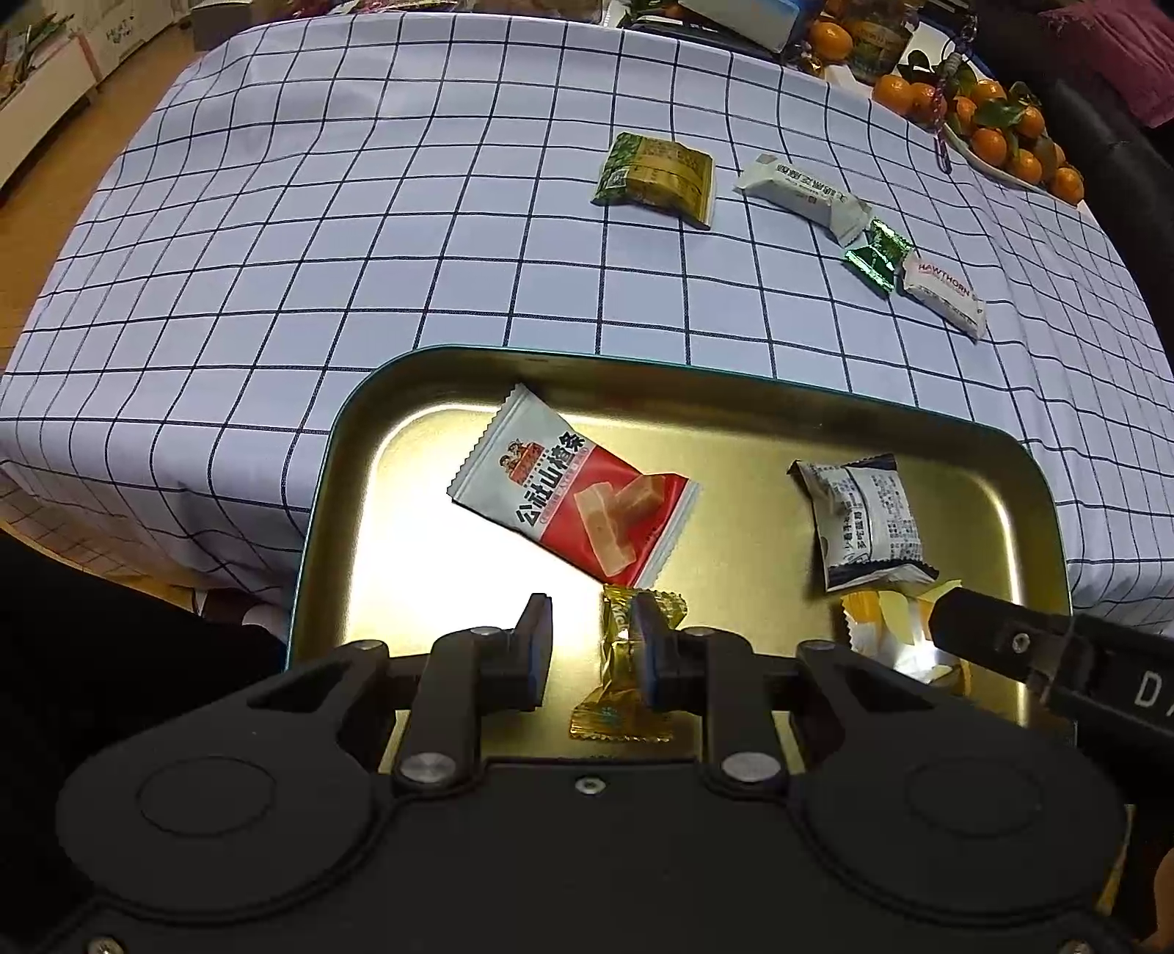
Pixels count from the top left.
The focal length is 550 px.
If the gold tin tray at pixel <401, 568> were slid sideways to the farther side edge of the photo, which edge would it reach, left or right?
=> right
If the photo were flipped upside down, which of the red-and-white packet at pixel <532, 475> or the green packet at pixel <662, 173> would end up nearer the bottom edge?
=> the green packet
